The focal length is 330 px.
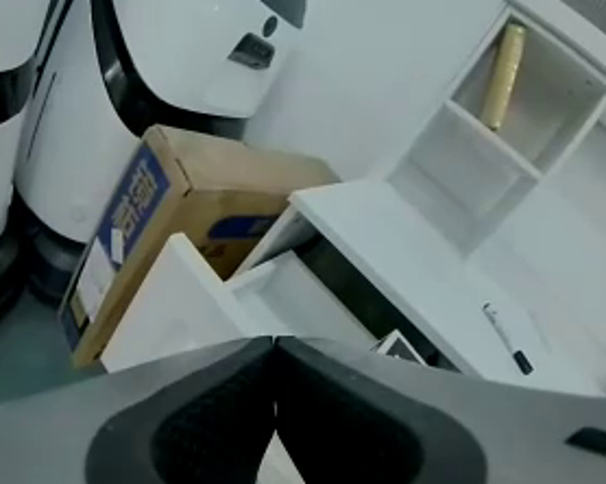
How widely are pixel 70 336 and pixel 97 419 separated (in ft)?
2.853

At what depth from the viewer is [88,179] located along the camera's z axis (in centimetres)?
63.3

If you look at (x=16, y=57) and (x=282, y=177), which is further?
(x=282, y=177)

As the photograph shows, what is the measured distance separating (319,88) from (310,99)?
0.155 ft

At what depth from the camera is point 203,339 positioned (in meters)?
0.253

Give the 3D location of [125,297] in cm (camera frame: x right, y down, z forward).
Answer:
(-33.0, 11.4, 57.5)

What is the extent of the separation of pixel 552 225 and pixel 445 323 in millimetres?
646

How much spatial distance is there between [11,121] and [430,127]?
86.4 cm

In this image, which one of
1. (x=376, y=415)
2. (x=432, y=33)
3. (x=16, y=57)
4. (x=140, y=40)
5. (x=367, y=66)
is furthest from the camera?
(x=367, y=66)

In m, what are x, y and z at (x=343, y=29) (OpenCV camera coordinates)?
(0.146, -0.690, 0.938)

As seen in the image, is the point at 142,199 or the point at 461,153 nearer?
the point at 142,199

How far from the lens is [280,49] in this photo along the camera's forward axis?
77.3 cm

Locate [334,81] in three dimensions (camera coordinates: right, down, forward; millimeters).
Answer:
(111, -519, 992)

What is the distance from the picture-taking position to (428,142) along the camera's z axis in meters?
0.905

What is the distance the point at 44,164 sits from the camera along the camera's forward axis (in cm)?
61.7

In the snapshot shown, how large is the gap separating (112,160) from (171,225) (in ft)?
0.929

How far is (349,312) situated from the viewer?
548mm

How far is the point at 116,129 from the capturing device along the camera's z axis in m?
0.585

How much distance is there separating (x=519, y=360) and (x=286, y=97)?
1.000 meters

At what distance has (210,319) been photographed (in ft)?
0.806

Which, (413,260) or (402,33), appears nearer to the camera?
(413,260)

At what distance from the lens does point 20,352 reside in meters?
0.663

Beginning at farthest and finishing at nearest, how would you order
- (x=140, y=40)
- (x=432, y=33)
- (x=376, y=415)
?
(x=432, y=33) > (x=140, y=40) > (x=376, y=415)
